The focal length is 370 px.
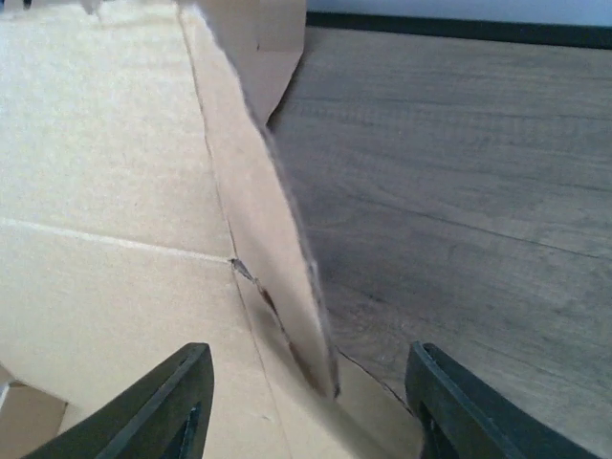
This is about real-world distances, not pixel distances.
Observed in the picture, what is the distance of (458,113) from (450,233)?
0.349 ft

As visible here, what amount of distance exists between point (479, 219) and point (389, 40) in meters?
0.196

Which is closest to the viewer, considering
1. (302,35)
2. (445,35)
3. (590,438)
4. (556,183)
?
(590,438)

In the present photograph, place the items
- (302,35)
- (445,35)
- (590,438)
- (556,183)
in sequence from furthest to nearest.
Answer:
1. (302,35)
2. (445,35)
3. (556,183)
4. (590,438)

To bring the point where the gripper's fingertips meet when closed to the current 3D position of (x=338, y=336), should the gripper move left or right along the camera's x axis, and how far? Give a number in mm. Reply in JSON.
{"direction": "right", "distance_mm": 25}

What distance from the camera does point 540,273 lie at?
0.258m

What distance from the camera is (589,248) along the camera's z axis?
9.97 inches

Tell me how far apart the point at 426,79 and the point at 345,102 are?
0.242 feet

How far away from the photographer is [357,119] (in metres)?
0.341

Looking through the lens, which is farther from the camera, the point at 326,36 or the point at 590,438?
the point at 326,36

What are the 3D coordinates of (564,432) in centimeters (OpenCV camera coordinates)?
(16.1, 12.5, 22.8)

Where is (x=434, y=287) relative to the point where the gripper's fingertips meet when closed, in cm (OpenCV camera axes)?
(9.5, 0.9, 18.1)

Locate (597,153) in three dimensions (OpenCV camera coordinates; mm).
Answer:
(214, -56, 270)

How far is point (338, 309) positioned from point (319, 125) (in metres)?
0.170

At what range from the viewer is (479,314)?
262 millimetres

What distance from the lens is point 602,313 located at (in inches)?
9.45

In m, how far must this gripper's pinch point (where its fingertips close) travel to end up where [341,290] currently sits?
0.204

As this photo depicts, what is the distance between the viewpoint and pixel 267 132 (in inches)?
14.42

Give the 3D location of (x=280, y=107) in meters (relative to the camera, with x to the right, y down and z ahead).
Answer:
(-0.023, -0.121, 0.371)

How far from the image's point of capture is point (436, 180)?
30.1cm

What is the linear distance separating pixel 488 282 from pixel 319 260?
0.128 meters

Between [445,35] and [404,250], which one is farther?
[445,35]

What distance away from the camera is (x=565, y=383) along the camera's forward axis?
0.235 metres

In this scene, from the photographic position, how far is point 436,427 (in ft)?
0.212

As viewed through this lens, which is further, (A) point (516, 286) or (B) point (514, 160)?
(B) point (514, 160)

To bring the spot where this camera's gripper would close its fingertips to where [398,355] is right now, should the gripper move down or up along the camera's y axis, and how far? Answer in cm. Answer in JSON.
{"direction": "down", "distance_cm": 5.7}

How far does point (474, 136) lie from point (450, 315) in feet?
0.478
